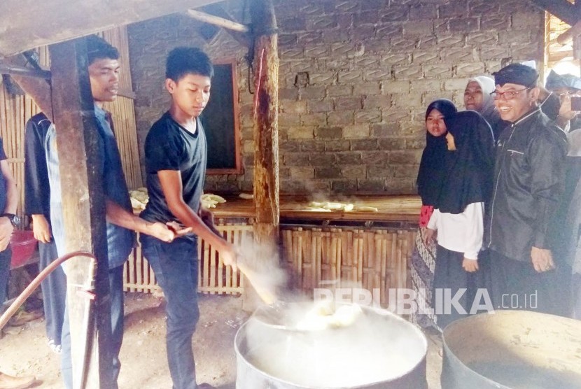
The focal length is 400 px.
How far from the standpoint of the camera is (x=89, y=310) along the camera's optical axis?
1545mm

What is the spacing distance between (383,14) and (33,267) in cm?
580

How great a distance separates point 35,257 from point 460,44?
6.16 meters

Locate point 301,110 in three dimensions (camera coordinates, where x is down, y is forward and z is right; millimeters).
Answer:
(-1333, 6254, 171)

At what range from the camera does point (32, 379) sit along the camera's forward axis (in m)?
3.23

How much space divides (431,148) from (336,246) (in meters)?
1.50

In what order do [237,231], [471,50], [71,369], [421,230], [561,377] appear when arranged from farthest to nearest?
[471,50] → [237,231] → [421,230] → [71,369] → [561,377]

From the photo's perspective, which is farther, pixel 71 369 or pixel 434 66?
pixel 434 66

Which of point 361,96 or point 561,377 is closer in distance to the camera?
point 561,377

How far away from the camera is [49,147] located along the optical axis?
2395 mm

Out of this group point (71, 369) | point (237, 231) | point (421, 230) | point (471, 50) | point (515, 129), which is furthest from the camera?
point (471, 50)

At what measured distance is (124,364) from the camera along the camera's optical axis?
3572 millimetres

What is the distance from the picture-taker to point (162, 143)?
2.36m

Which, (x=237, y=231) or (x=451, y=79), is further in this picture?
(x=451, y=79)

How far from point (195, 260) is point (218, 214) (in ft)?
6.74

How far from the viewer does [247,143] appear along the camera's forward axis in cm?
645

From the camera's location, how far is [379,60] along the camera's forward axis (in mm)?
5953

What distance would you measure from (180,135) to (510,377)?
2.28 m

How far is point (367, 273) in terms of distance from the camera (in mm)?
4398

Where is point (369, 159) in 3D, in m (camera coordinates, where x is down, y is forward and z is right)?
(-0.54, 6.18, 1.23)

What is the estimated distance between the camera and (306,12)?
610 centimetres

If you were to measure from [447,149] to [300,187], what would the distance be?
325 cm

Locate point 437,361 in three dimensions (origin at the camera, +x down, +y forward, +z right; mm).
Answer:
(1485, 3521, 1311)
